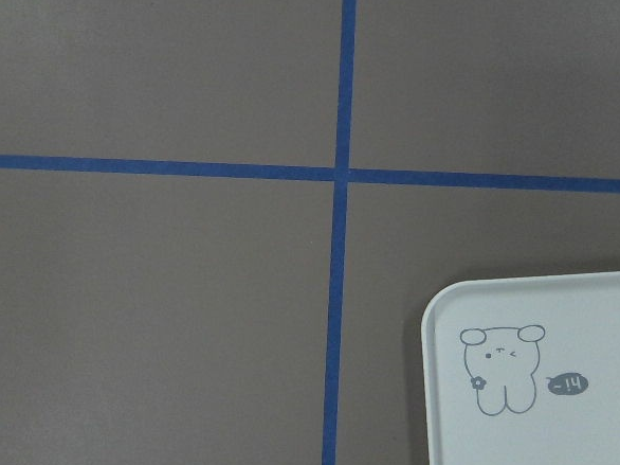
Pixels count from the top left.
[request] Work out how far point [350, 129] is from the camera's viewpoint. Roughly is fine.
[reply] about 356 mm
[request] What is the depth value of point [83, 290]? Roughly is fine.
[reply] about 358 mm
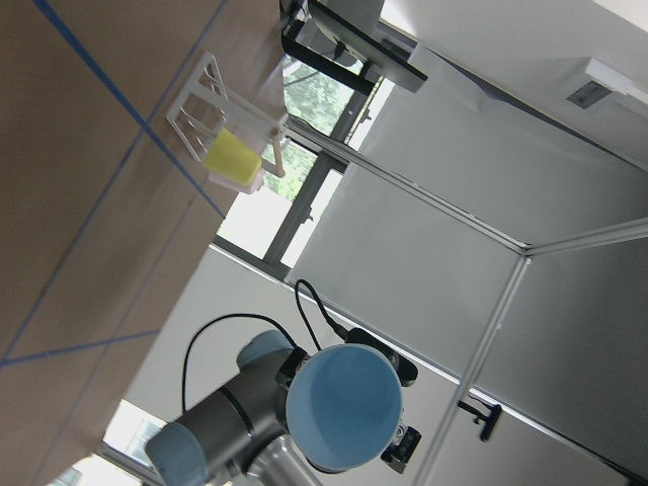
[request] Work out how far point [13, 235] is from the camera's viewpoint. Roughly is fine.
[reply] about 552 mm
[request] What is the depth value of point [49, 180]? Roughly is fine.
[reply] about 562 mm
